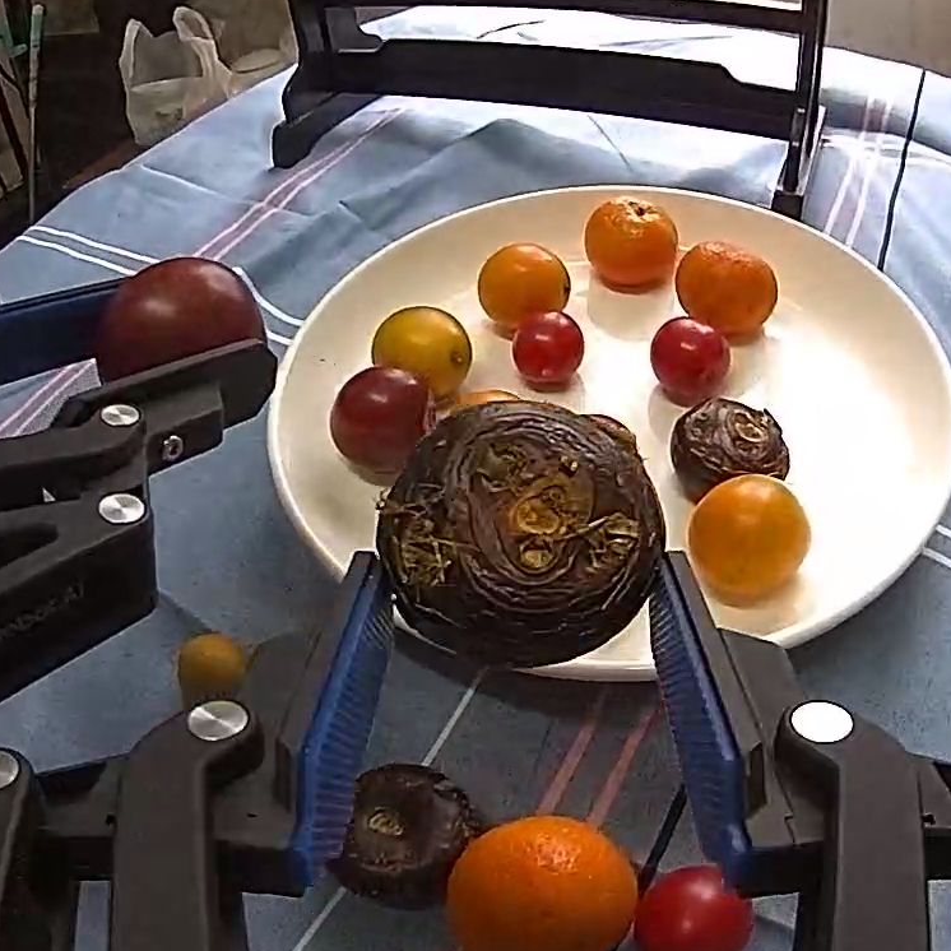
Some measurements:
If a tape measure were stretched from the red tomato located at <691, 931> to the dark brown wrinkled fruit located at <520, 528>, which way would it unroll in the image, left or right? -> left
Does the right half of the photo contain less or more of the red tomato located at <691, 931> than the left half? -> more
